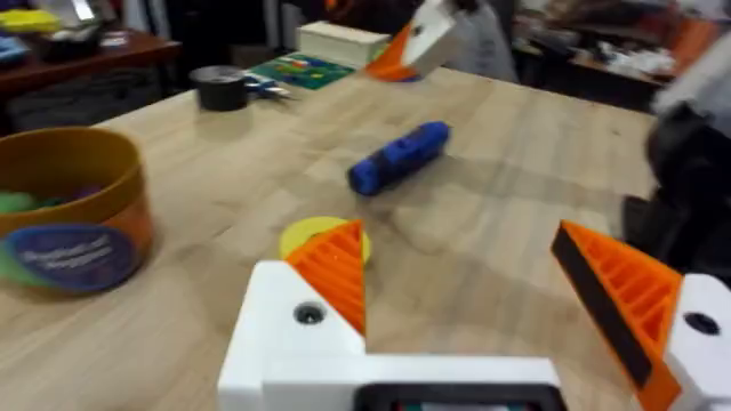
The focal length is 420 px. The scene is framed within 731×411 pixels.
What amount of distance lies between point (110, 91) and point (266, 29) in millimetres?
1766

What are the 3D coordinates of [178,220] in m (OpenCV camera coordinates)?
(-0.197, 0.012, 0.446)

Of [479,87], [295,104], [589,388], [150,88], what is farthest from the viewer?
[150,88]

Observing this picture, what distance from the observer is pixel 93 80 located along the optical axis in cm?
324.0

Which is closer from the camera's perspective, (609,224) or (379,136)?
(609,224)

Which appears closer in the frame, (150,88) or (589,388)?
(589,388)

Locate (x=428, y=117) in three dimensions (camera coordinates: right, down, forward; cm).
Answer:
(11.7, -16.4, 73.2)

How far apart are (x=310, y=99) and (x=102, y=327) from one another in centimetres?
52.7

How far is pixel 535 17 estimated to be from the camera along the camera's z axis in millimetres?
1928

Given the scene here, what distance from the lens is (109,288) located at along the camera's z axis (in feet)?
1.19

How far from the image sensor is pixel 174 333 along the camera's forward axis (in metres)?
0.33

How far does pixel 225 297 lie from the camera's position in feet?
1.20

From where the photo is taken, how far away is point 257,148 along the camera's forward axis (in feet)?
1.94

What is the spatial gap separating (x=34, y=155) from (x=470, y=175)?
0.49 m

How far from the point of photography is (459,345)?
13.61 inches

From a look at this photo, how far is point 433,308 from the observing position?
1.229 feet

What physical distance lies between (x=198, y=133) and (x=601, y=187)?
0.58 meters
